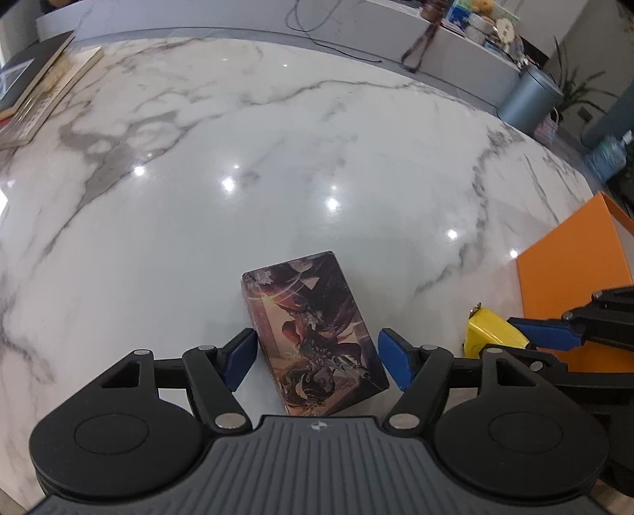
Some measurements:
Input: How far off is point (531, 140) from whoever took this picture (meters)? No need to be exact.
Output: Approx. 0.39 meters.
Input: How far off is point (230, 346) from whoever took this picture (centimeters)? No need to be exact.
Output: Approx. 12 centimeters.
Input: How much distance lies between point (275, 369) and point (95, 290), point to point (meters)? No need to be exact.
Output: Approx. 0.13 meters.
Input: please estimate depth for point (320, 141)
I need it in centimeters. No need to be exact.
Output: Approx. 25 centimeters.
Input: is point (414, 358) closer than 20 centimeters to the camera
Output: Yes.
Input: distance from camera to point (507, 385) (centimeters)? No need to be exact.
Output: Approx. 7 centimeters.
